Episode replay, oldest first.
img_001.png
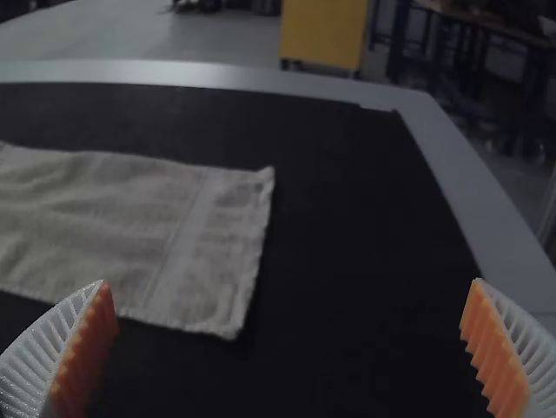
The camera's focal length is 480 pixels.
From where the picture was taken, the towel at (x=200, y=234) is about 457 millimetres away.
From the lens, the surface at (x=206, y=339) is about 348 millimetres away.
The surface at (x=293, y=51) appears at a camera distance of 3636 millimetres.
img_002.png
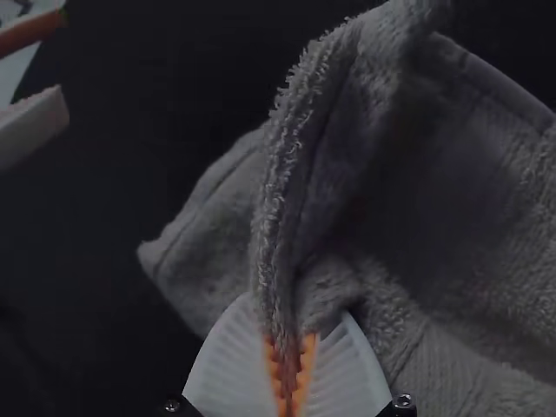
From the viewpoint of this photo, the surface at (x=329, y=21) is 213 millimetres away.
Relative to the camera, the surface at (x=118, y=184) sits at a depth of 266 millimetres.
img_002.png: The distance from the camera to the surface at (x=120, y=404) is 223 millimetres.
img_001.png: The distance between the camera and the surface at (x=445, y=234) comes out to 516 millimetres.
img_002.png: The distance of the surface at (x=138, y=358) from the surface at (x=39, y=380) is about 115 millimetres.
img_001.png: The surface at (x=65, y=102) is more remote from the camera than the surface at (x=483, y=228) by 221 millimetres.
